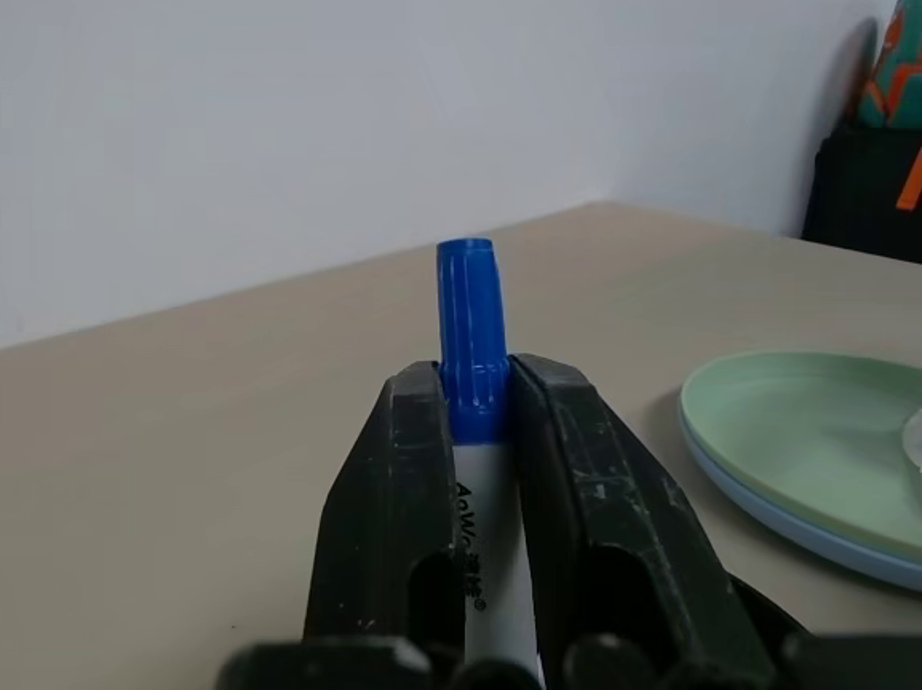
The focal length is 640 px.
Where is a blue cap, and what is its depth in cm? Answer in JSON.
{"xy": [470, 323], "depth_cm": 9.7}
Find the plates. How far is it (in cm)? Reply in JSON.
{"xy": [809, 451], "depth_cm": 33.7}
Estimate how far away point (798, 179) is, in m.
1.093
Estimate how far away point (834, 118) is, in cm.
109.3
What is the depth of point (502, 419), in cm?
9.4
